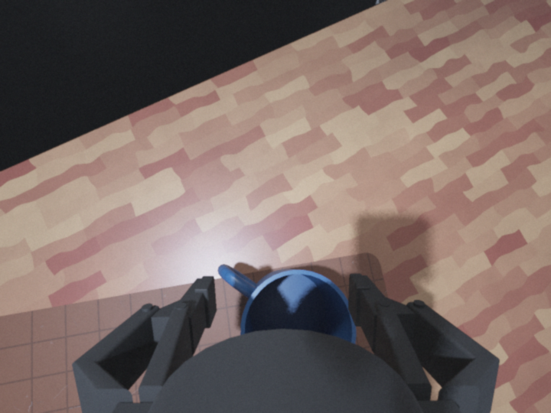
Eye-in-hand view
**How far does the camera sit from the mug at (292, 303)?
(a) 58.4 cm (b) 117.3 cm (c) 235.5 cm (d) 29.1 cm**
d

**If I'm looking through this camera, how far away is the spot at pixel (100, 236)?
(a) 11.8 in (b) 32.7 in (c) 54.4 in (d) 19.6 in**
a

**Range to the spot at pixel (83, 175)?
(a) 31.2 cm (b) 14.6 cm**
a

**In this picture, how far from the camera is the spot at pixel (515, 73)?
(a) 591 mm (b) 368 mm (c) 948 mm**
b

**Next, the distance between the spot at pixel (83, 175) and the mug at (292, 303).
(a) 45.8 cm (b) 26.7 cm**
b

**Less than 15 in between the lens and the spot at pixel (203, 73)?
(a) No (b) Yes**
a

